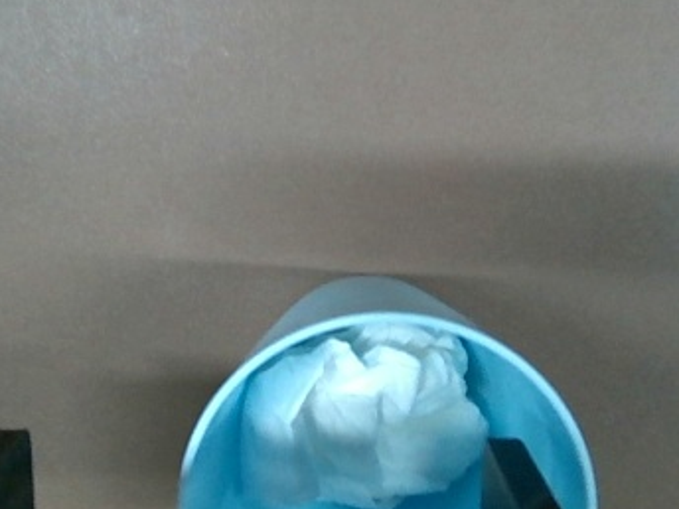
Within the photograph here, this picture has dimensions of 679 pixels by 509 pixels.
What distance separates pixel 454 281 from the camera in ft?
0.73

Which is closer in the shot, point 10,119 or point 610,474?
point 10,119

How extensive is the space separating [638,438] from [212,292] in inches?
5.20

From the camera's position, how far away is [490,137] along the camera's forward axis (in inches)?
8.49

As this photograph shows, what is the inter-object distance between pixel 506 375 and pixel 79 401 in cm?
12.5

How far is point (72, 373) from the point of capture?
8.92 inches

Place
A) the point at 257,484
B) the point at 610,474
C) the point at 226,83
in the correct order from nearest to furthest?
the point at 257,484 < the point at 226,83 < the point at 610,474

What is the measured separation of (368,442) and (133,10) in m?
0.13

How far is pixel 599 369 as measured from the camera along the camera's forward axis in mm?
228

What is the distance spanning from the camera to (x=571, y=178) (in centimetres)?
21.8

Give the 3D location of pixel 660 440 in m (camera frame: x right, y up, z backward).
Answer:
(0.094, -0.054, -0.233)

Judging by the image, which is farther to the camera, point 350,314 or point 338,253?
point 338,253

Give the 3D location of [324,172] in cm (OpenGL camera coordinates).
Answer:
(-0.4, 2.3, -21.7)

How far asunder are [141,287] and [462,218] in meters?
0.10

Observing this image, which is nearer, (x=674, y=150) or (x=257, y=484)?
(x=257, y=484)

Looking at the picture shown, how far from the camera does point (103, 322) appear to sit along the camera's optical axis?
0.22m

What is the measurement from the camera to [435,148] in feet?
0.71

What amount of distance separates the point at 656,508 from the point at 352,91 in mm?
152

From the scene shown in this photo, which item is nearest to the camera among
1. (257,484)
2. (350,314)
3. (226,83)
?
(350,314)

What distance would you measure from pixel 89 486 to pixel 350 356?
0.328ft

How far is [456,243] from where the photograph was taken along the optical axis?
22.1 cm

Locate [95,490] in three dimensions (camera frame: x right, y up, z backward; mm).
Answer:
(-74, -71, -233)

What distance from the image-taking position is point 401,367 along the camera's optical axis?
18.8 cm
